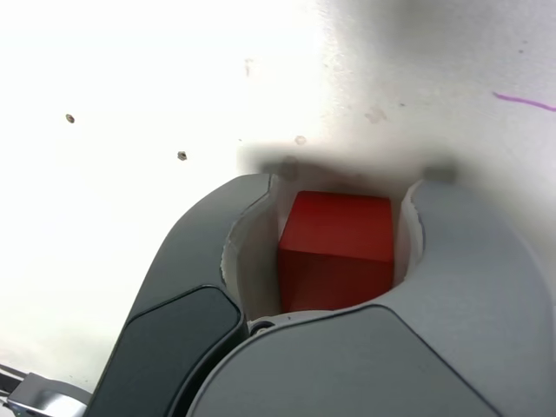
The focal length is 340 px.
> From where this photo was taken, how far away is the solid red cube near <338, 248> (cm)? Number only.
11.2
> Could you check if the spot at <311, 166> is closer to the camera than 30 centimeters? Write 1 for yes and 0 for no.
1
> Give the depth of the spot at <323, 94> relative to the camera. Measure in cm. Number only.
12.2
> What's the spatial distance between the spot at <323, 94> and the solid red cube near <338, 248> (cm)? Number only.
5.5
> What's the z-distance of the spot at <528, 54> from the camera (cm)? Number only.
10.0
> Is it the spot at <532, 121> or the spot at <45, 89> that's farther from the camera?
spot at <45, 89>
